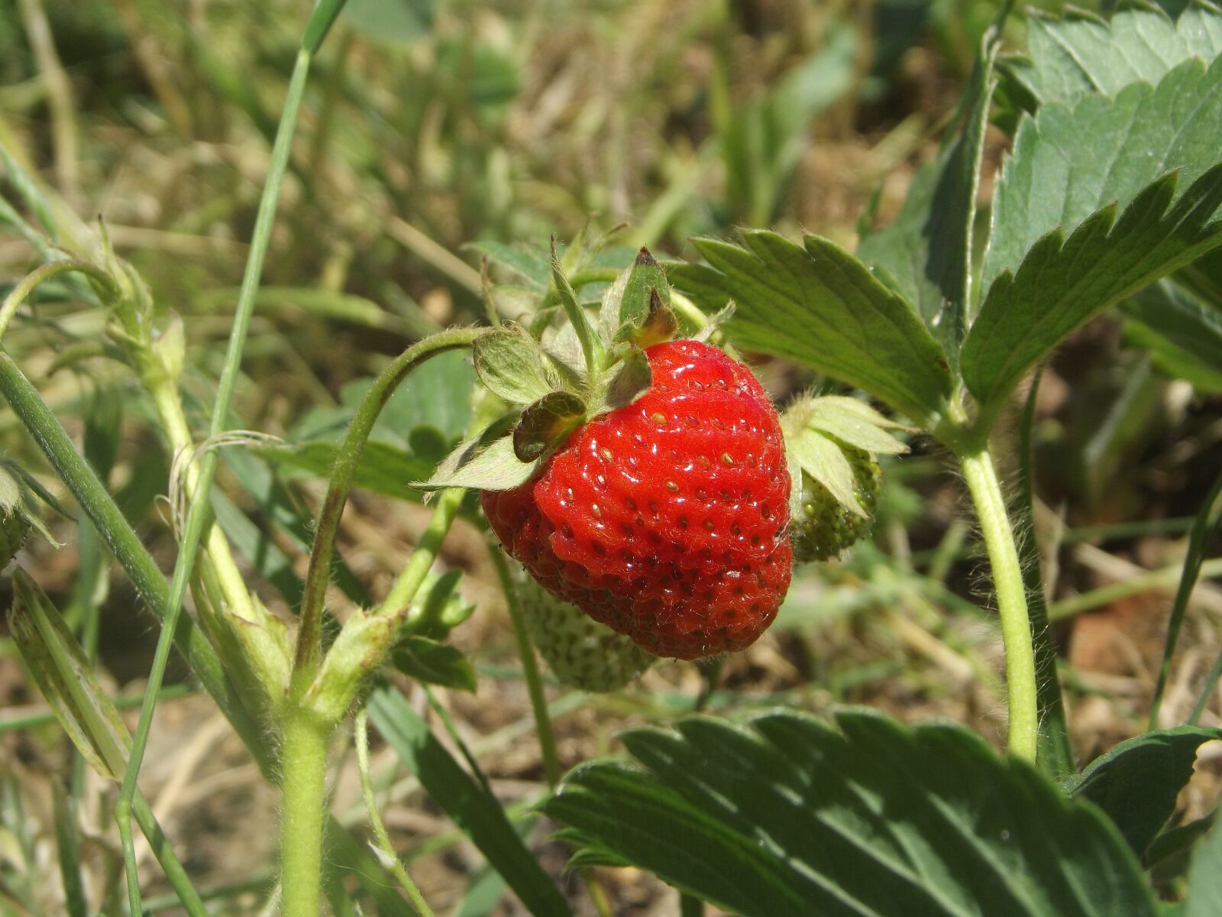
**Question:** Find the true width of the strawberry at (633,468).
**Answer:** approximately 0.022 m

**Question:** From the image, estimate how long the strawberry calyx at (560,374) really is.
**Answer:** approximately 0.024 m

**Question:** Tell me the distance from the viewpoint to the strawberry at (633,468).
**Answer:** approximately 0.134 m

